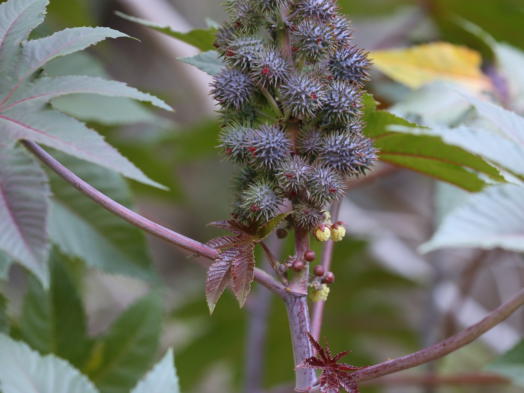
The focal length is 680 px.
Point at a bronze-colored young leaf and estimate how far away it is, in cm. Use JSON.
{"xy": [236, 257], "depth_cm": 28.6}
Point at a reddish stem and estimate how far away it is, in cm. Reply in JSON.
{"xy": [142, 220], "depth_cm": 27.9}
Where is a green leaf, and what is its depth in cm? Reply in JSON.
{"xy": [424, 151], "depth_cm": 34.9}
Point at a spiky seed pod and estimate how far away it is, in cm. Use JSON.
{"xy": [345, 152], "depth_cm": 29.2}
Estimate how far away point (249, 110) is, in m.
0.30
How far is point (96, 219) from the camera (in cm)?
48.8
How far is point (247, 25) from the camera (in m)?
0.30
